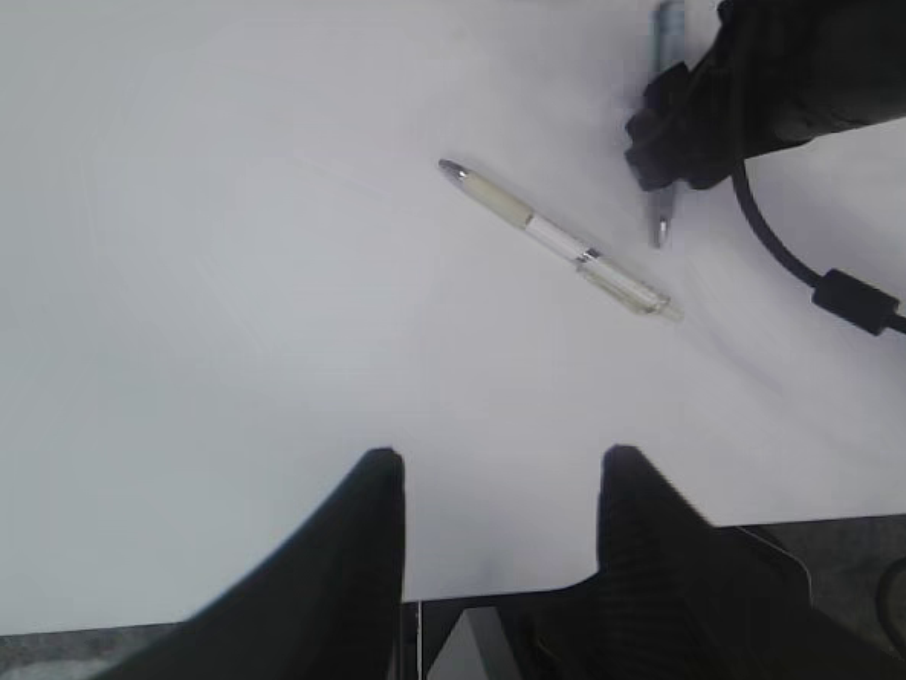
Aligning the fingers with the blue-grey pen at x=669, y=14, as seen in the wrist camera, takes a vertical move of seven centimetres up.
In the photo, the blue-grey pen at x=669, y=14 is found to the right of the gripper.
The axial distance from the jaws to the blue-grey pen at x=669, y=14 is thirty-four centimetres.
